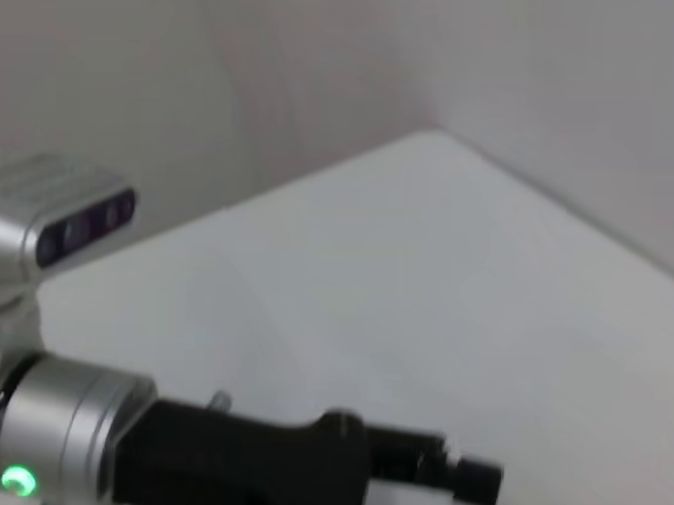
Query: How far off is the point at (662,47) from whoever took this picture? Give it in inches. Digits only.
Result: 17.6
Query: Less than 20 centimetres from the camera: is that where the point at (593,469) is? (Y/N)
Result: N
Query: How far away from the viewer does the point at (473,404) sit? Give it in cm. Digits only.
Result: 47.6
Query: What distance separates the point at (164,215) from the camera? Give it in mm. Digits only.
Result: 1491
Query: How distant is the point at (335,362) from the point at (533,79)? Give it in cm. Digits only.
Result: 24.3
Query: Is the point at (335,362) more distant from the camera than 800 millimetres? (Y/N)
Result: N
